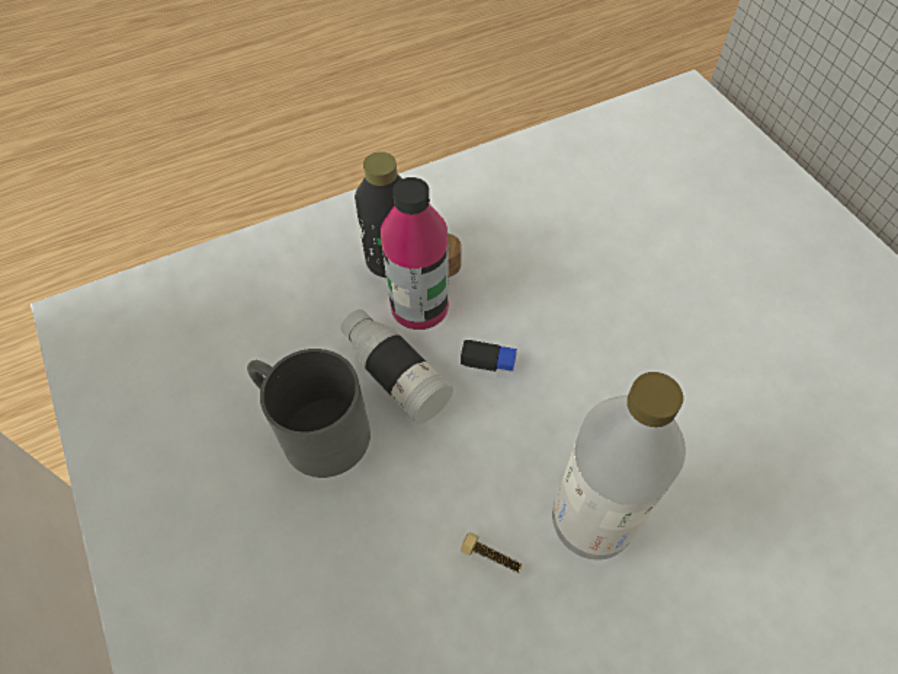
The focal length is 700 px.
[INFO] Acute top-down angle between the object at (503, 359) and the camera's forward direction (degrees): 77
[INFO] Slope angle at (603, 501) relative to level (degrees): 90
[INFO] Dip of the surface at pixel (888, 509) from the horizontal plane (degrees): 0
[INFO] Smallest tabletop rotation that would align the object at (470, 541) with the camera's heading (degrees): 63
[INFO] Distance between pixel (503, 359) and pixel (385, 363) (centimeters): 11.2
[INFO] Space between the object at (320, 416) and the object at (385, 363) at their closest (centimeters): 2.4
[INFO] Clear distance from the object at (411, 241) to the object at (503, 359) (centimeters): 3.9
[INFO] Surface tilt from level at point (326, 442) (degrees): 90
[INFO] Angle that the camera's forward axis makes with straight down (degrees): 33
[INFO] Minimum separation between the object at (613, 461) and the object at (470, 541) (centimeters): 3.9
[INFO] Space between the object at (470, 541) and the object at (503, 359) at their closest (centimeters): 15.7
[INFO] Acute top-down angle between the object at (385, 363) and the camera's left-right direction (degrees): 49
